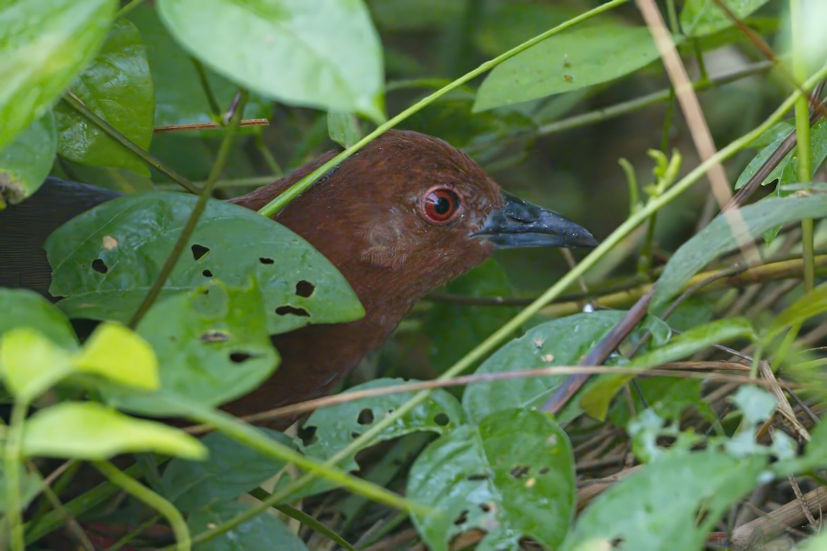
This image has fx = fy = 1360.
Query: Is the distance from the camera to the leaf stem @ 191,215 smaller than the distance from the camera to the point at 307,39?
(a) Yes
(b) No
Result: (b) No
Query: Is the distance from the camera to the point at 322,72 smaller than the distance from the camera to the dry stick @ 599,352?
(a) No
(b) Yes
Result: (b) Yes
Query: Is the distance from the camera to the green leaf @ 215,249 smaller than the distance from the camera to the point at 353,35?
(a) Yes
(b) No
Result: (b) No
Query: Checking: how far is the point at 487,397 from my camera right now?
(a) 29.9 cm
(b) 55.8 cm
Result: (a) 29.9 cm
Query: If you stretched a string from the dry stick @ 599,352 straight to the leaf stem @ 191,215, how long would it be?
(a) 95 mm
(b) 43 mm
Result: (a) 95 mm
